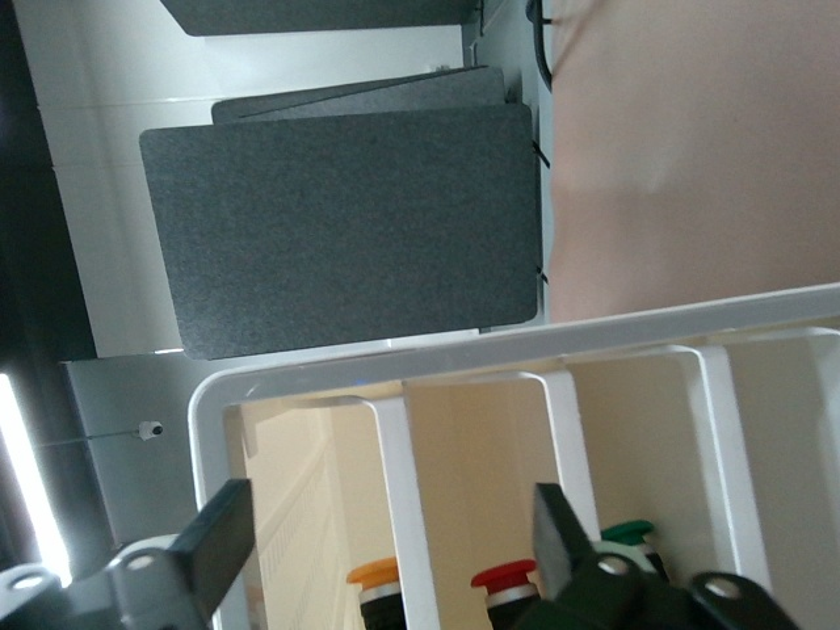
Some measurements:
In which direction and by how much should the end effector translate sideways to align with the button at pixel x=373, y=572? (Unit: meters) Around 0.016 m to the left.
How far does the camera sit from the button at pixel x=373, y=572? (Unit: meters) The depth is 0.260 m.
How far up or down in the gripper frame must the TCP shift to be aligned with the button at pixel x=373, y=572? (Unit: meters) Approximately 0.075 m down.
